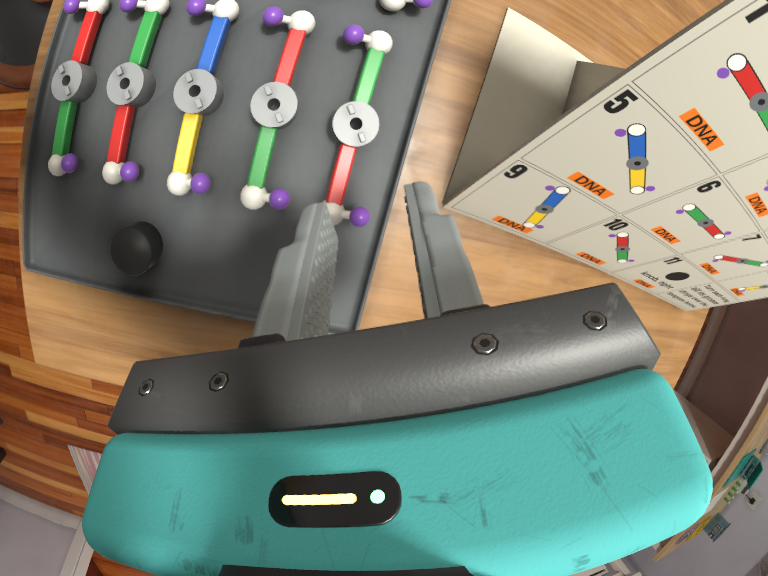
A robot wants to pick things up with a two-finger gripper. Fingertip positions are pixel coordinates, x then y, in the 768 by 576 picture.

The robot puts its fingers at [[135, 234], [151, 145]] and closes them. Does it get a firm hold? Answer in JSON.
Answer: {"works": false, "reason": "finger_hits_object"}

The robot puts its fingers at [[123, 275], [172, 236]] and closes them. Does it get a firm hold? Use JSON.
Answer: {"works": true}

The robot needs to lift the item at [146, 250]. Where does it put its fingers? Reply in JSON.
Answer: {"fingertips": [[123, 212], [157, 278]]}

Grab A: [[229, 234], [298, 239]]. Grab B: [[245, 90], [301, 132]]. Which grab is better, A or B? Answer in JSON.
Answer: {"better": "B", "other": "misses"}

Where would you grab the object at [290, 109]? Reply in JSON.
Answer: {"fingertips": [[239, 106], [312, 111]]}

